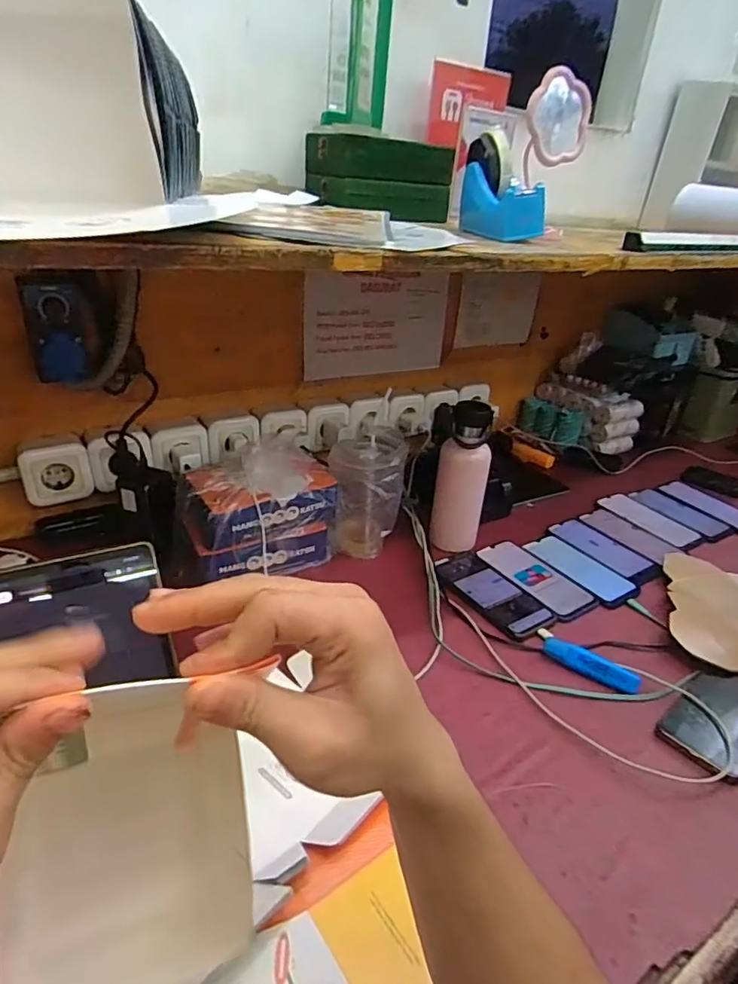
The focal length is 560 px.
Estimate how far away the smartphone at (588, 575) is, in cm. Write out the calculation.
Edge pixels: (532, 542), (627, 599)
Real span across the line of sight ≈ 16.0 cm
Span in the image = √((627 - 532)² + (599 - 542)²) = 111 px
Distance from the camera = focal length × real span / span in the image = 560 × 16.0 / 111 = 80.7 cm
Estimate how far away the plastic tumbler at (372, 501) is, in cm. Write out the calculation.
Edge pixels: (367, 428), (367, 559)
Real span across the line of sight ≈ 18.5 cm
Span in the image = 559 - 428 = 131 px
Distance from the camera = focal length × real span / span in the image = 560 × 18.5 / 131 = 79.1 cm
